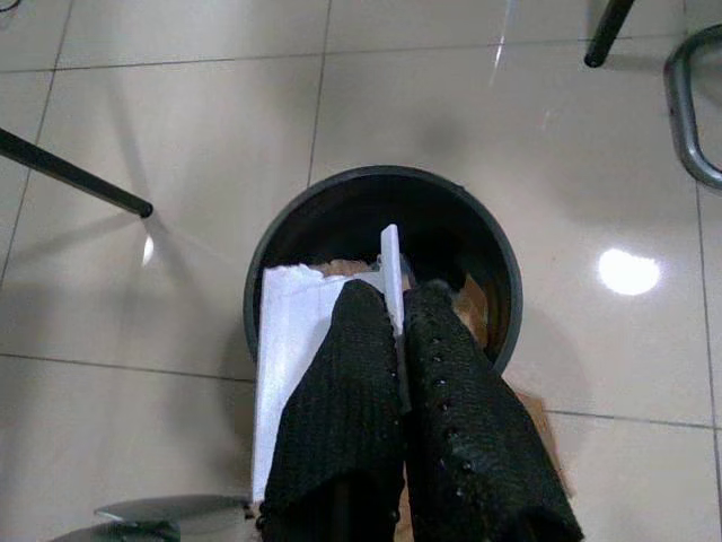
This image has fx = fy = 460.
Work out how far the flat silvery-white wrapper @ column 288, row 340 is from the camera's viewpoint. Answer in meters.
Depth: 0.100 m.

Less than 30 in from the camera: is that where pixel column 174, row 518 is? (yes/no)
Yes

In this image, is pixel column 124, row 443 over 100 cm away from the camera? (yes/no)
No

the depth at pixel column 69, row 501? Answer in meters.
I'd estimate 0.678 m.

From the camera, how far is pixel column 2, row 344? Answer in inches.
It's 30.3 in away.

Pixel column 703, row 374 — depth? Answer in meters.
About 0.564 m.

